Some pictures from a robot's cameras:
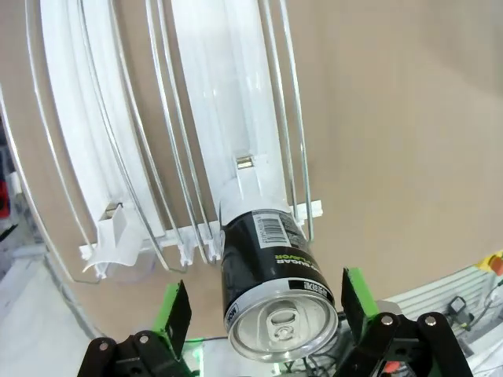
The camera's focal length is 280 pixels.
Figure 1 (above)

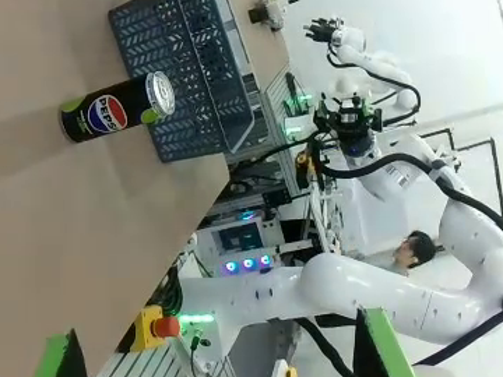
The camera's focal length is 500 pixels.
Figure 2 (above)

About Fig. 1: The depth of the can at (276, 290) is 4.7 in.
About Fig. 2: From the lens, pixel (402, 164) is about 46.1 in away.
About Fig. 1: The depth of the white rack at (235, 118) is 8.8 in.
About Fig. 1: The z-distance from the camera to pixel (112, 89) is 7.8 in.
